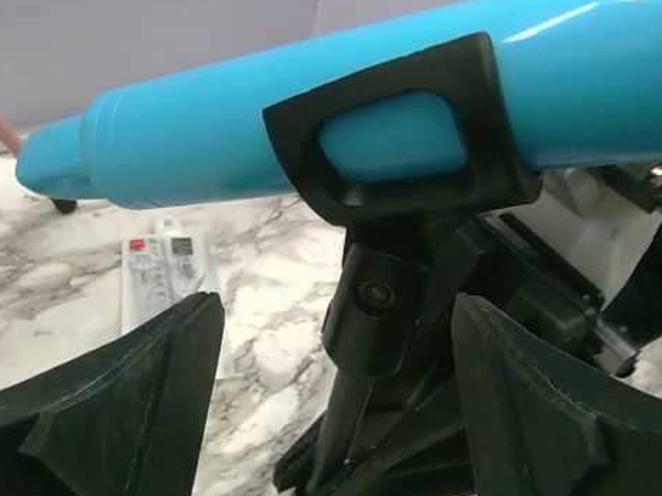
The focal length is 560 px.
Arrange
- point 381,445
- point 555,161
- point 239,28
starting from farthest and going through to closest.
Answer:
1. point 239,28
2. point 381,445
3. point 555,161

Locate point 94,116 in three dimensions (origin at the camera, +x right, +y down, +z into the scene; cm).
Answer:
(-5.7, -3.2, 13.6)

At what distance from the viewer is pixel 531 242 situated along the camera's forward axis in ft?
0.623

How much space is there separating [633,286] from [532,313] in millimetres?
81

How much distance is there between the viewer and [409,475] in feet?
0.696

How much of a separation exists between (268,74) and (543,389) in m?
0.079

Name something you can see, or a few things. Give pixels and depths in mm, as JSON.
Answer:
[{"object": "crosswise blue plastic microphone", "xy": [188, 140], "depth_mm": 124}]

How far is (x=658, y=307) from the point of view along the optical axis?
0.756 feet

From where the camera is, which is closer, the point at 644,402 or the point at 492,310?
the point at 644,402

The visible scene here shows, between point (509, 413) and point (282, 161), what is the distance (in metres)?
0.063

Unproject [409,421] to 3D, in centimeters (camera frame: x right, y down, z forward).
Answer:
(2.7, 6.0, 19.1)

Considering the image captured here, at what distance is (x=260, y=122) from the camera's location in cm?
11.4

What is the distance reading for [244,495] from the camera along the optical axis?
36.5 centimetres

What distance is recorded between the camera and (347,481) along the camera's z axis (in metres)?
0.193

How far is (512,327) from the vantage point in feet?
0.372

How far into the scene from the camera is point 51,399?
80mm

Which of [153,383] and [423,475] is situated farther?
[423,475]

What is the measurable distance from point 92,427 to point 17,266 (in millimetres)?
459
